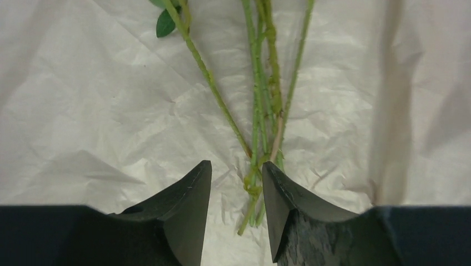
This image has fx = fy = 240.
the paper at (113, 123) left/right of gripper: Left
